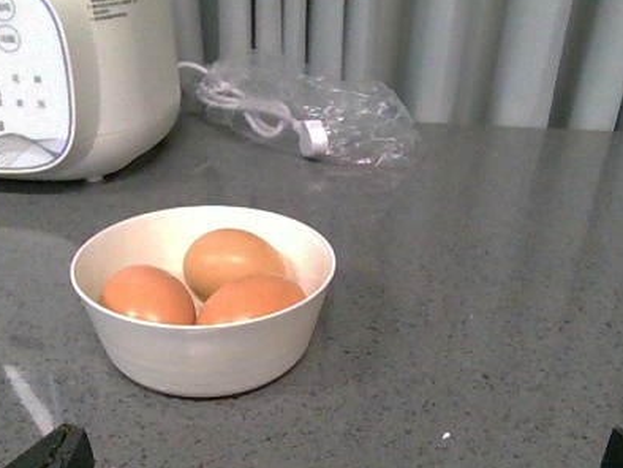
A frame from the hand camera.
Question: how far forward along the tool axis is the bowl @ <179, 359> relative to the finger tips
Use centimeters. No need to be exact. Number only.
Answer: 13

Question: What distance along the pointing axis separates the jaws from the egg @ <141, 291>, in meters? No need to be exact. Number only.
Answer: 0.16

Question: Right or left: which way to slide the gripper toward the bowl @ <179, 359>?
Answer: left

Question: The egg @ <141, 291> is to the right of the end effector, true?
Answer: nope

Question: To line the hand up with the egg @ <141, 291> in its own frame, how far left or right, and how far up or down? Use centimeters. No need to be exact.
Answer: left by 7, down by 6

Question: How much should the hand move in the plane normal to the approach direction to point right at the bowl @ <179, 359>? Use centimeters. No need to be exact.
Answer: left by 5, down by 7

